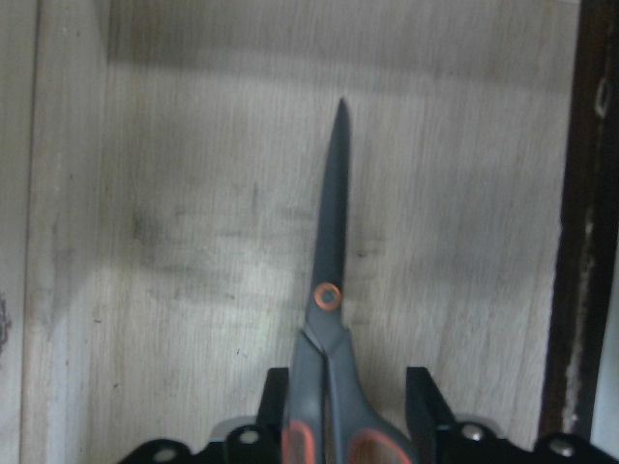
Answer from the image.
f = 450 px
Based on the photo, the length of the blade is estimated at 3.1 in.
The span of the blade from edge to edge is 0.4 in.
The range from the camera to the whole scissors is 6.9 in.
